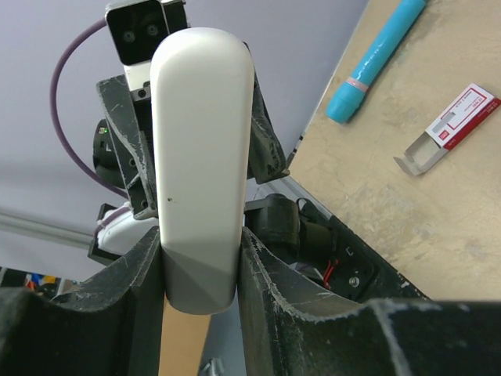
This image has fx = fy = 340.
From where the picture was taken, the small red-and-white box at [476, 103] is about 0.364 m away.
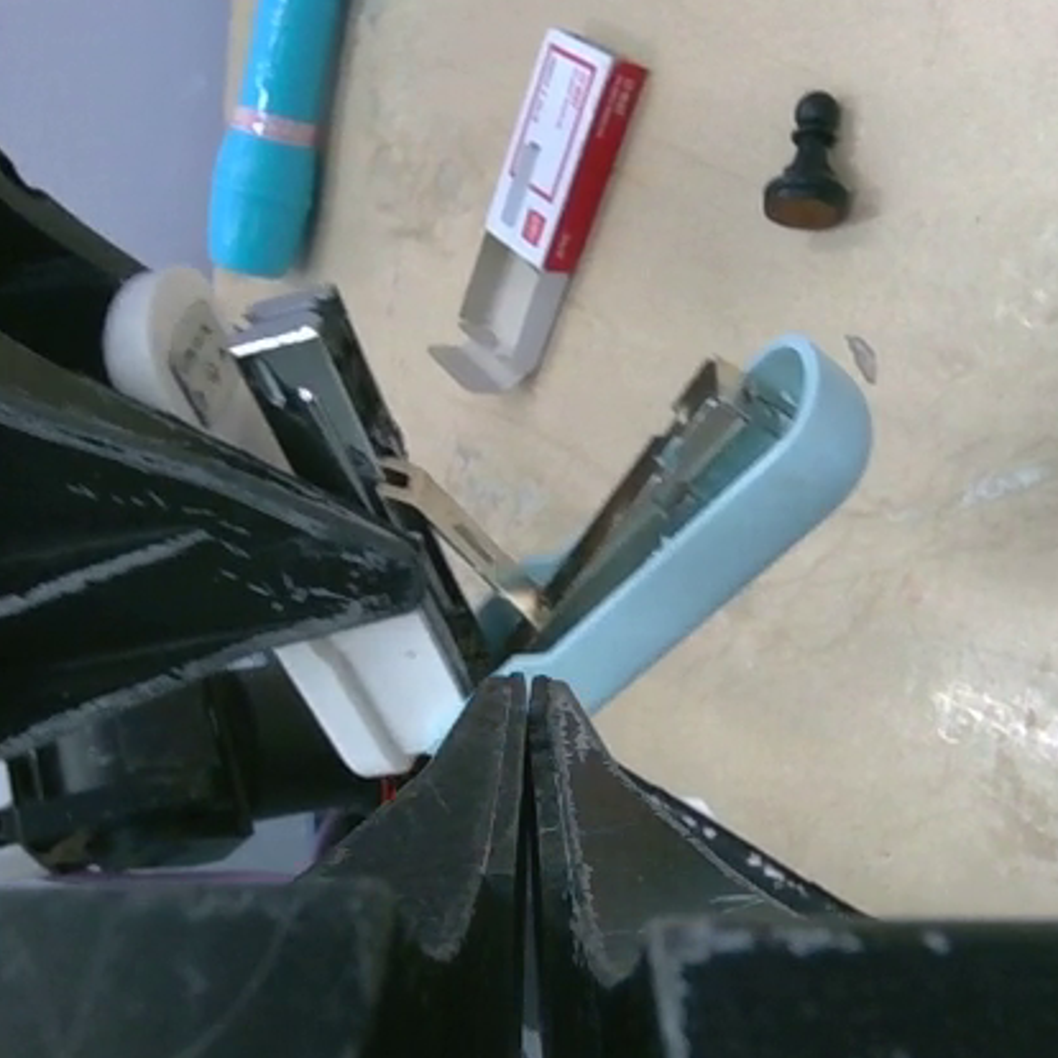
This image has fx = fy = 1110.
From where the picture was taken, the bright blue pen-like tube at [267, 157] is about 0.480 m away.
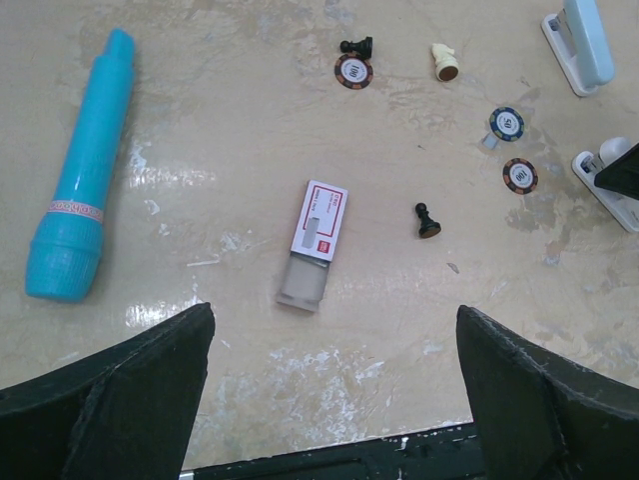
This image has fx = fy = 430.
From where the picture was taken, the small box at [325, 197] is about 0.382 m away.
